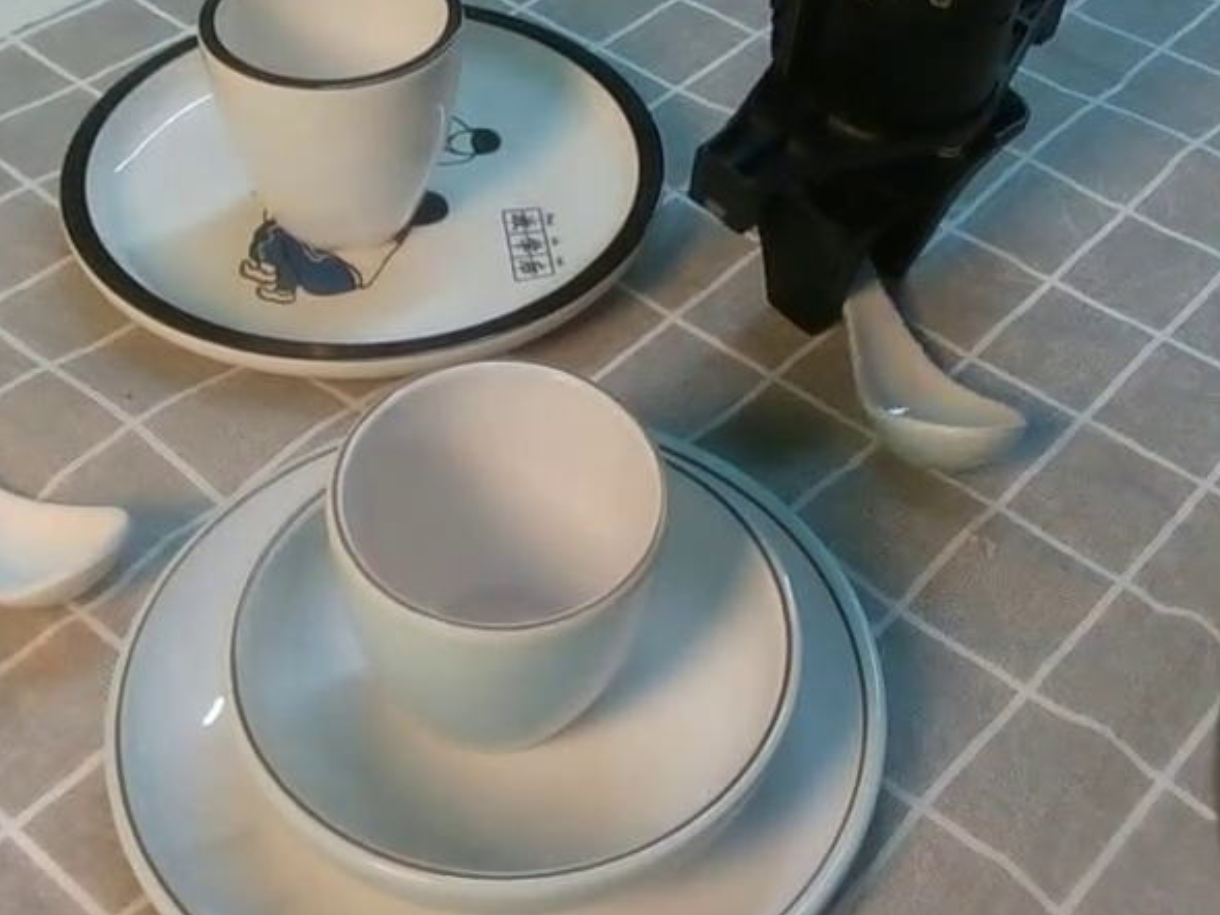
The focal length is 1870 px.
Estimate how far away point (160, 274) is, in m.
0.571
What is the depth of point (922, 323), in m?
0.583
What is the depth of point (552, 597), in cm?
42.8
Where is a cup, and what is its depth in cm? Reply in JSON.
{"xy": [491, 512], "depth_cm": 43.1}
